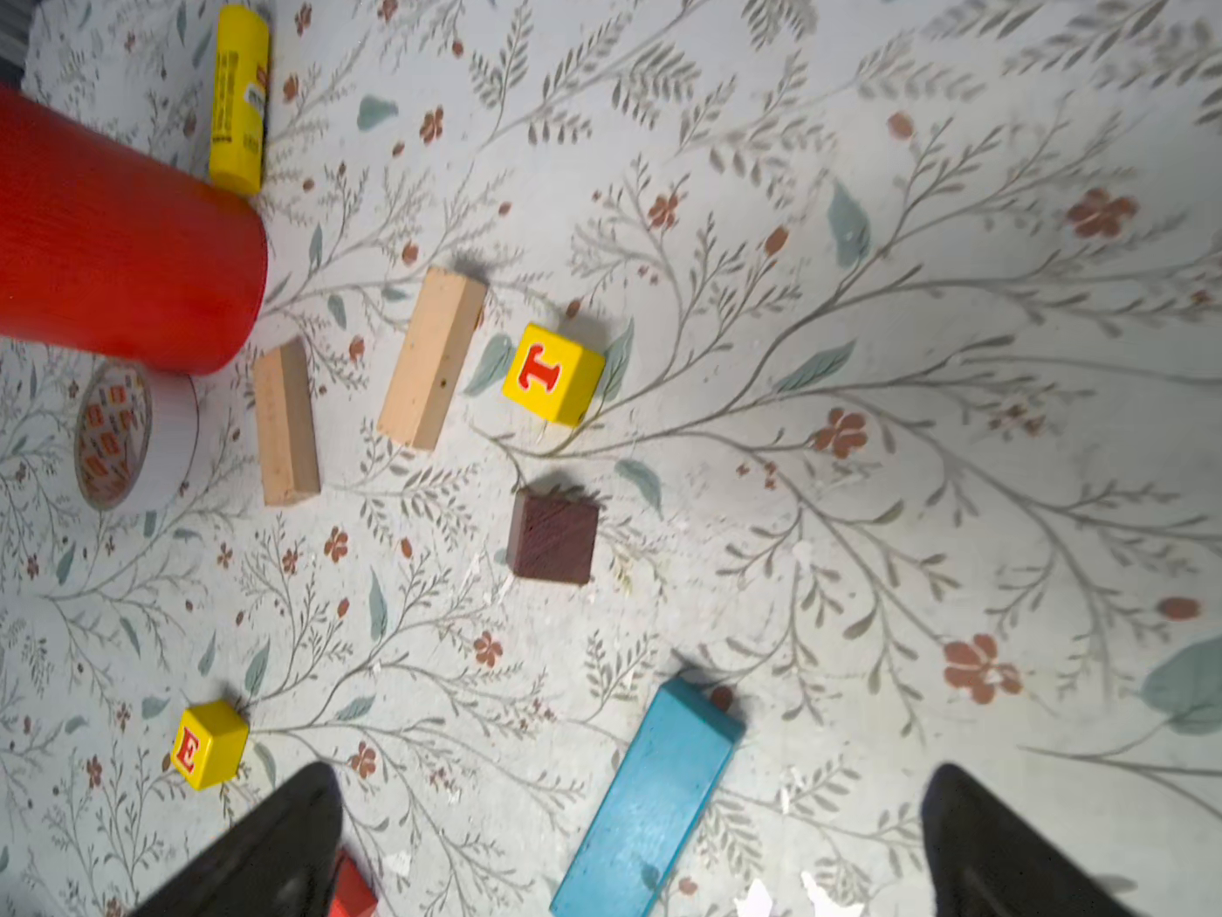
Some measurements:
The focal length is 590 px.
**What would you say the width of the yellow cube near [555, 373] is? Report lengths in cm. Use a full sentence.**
Side to side, the width of the yellow cube near [555, 373] is about 3.3 cm.

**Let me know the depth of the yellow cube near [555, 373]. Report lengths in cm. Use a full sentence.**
The yellow cube near [555, 373] lies at roughly 22.2 cm from the camera.

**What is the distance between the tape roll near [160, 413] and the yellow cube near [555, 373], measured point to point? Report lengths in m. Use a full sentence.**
The vector from the tape roll near [160, 413] to the yellow cube near [555, 373] has a length of 0.273 m.

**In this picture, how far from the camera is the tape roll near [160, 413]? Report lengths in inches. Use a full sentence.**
The distance between the lens and the tape roll near [160, 413] is 13.5 in.

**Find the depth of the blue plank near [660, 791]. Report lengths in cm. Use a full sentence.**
From the viewpoint of this photo, the blue plank near [660, 791] is 19.4 cm away.

